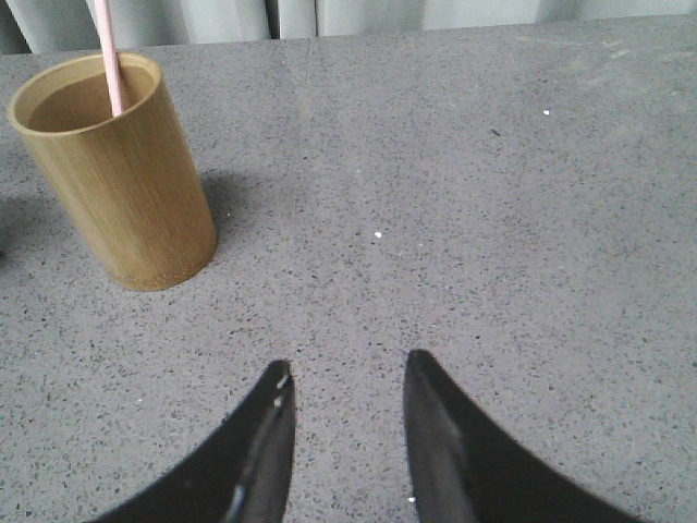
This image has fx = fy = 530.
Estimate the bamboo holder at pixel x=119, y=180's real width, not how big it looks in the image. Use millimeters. About 76mm, judging by the image.
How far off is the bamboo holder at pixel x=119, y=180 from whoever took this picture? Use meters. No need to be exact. About 0.29m.
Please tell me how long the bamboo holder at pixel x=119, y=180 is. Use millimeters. Estimated 147mm.
